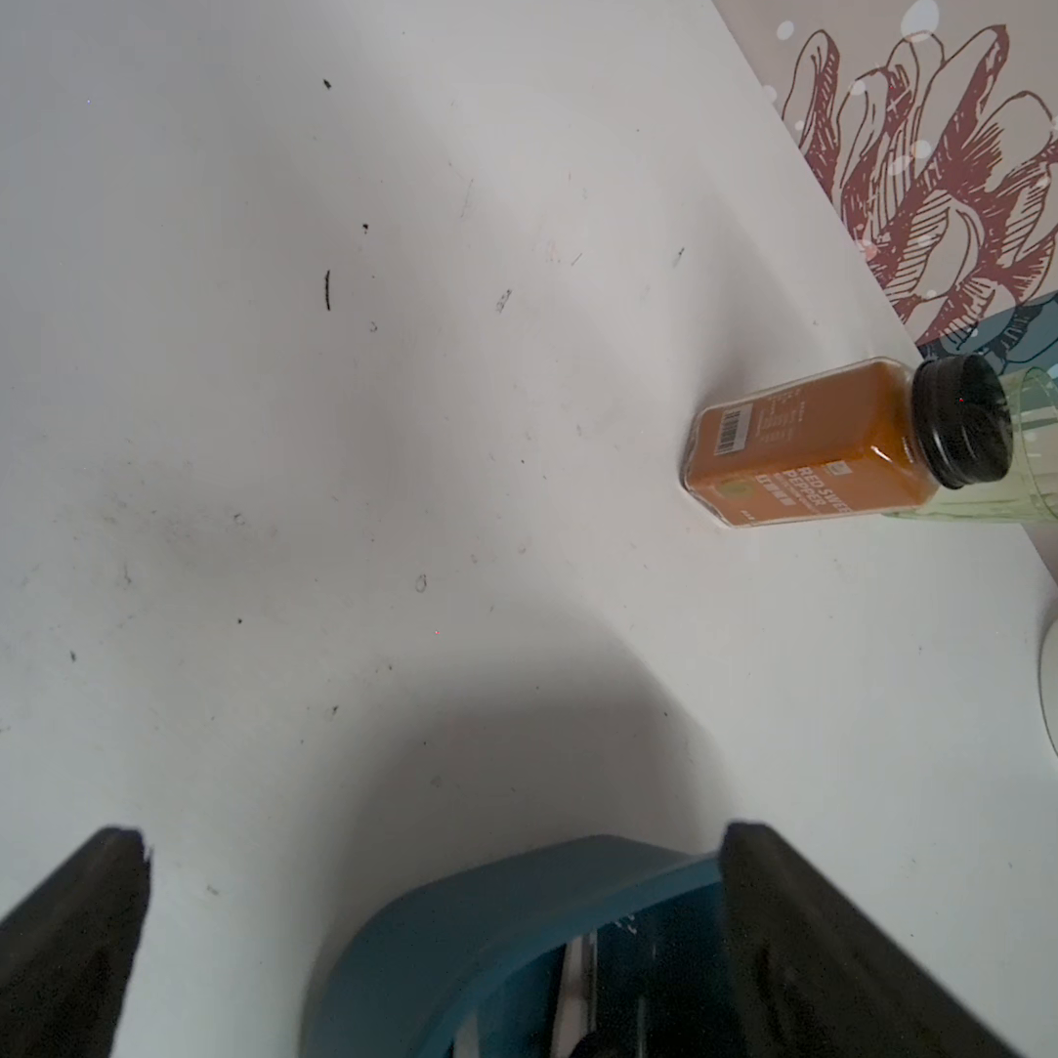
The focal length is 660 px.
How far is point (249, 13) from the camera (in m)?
0.223
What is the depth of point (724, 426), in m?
0.291
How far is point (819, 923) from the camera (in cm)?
7.3
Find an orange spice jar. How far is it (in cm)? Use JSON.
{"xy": [854, 440], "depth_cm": 23.6}
